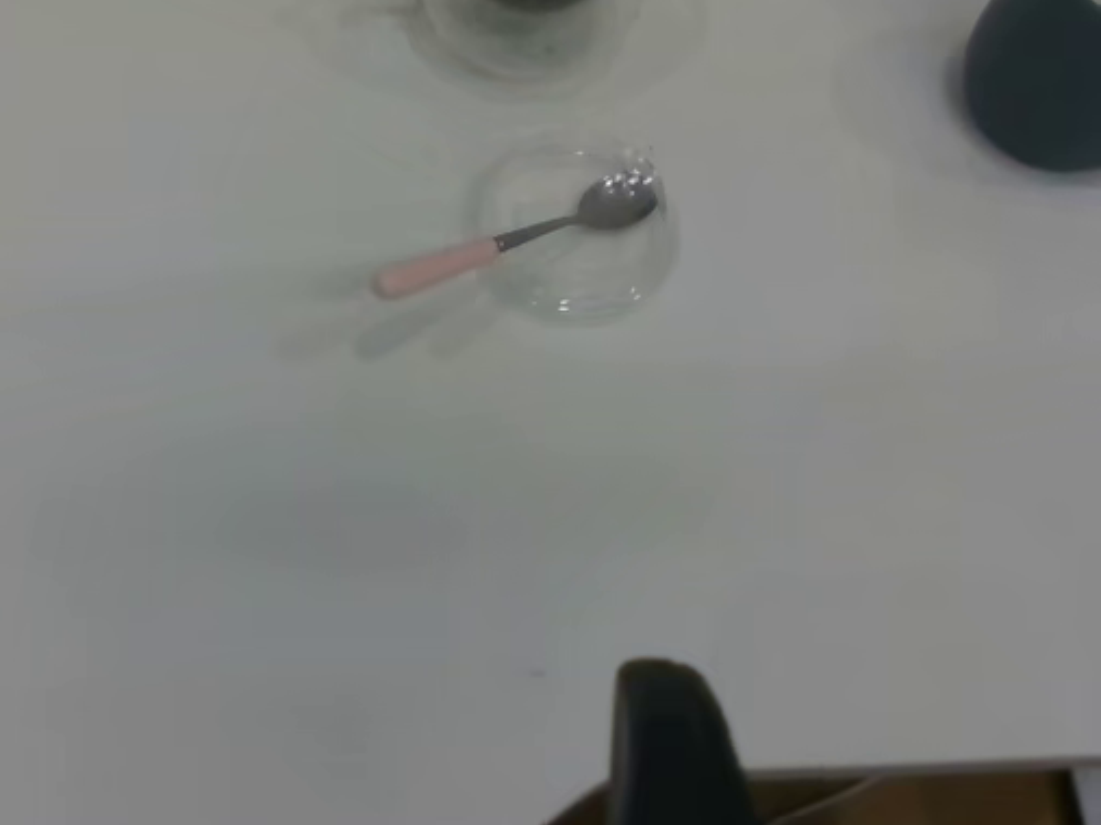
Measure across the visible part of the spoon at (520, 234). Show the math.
Physical size ≈ 13.0 cm
Opposite edges: (371, 284), (655, 189)
Size in pixels = √((655 - 371)² + (284 - 189)²) = 299 px
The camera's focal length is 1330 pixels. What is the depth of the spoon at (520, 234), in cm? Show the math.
Distance = focal length × physical size / size in pixels = 1330 × 13.0 / 299 = 57.8 cm
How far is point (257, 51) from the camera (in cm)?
58.4
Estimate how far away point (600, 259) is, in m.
0.549
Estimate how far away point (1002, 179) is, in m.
0.580
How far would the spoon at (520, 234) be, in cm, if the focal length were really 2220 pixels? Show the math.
Distance = focal length × physical size / size in pixels = 2220 × 13.0 / 299 = 96.5 cm
